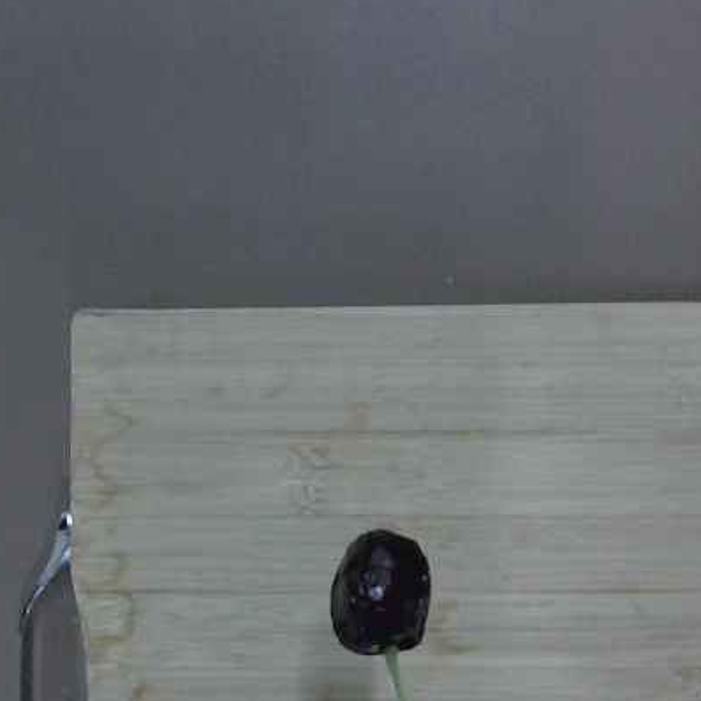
Q1. For a two-finger grasp, how wide is the dark red cherry located at 379,590?
A1. Approx. 0.021 metres

